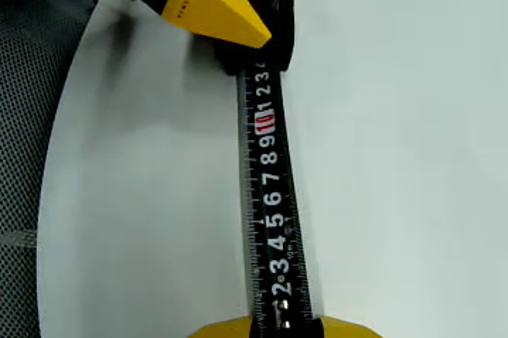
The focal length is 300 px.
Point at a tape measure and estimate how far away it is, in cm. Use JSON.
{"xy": [275, 253], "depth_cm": 11.7}
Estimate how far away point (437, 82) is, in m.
0.17
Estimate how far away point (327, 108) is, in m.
0.16
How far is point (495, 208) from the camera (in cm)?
14.0
